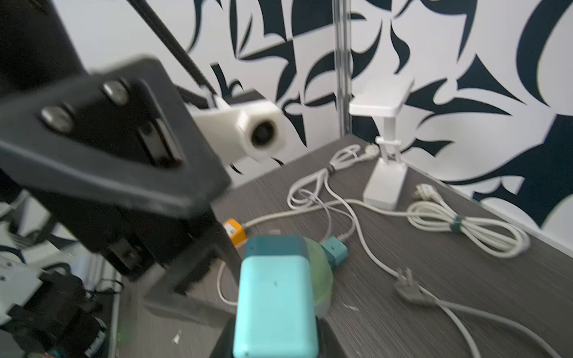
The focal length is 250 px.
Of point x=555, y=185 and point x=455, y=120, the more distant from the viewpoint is point x=455, y=120.
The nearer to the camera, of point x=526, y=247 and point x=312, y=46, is point x=526, y=247.
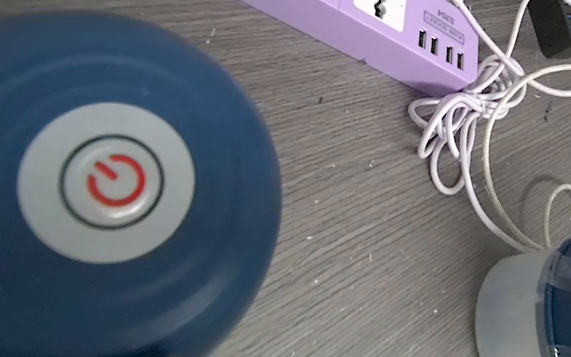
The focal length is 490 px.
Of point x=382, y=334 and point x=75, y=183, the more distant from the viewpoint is point x=382, y=334.
